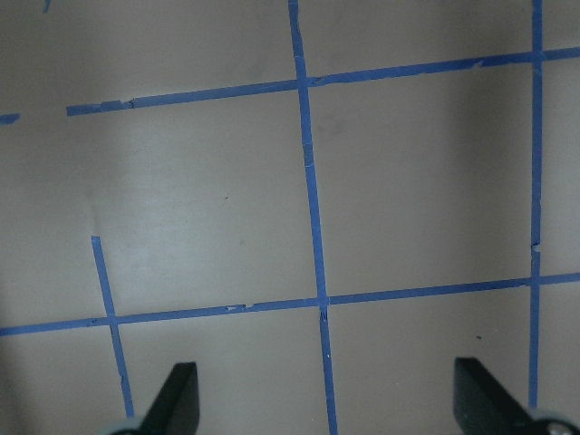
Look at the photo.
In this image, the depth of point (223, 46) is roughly 16.8 inches.
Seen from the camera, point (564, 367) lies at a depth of 19.4 inches.
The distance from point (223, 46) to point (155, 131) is 4.5 inches.
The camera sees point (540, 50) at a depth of 16.6 inches.
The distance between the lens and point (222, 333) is 19.4 inches.
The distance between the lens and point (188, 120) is 17.5 inches.
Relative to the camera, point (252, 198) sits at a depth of 18.1 inches.
